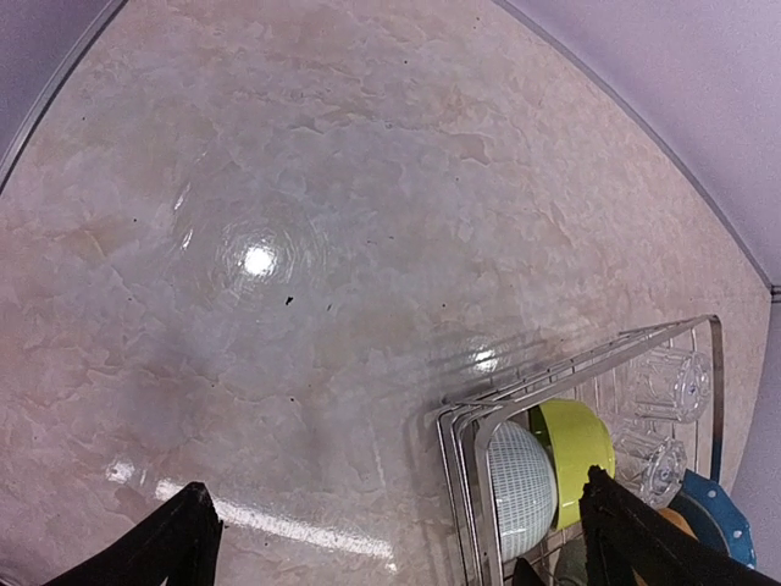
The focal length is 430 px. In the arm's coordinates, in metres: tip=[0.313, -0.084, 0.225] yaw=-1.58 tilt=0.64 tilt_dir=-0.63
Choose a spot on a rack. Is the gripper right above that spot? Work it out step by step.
Rack: at (587, 377)
Going straight down, the gripper lands at: (273, 381)
Error right in the picture ≈ 0.189 m
Error up in the picture ≈ 0.001 m
Picture right, in the arm's axes = (cos(yaw), sin(yaw)) = (cos(-1.58), sin(-1.58)) = (-0.009, -1.000)
Picture up, in the arm's axes = (-sin(yaw), cos(yaw)) = (1.000, -0.009)
Move = error right * picture right + error up * picture up = 0.189 * (-0.009, -1.000) + 0.001 * (1.000, -0.009) = (-0.001, -0.189) m
Goal = tip + move = (0.313, -0.084) + (-0.001, -0.189) = (0.312, -0.273) m
Distance to move = sqrt((-0.001)^2 + (-0.189)^2) = 0.189 m
Lined up (within 0.02 m)? 0.189 >= 0.02, so no
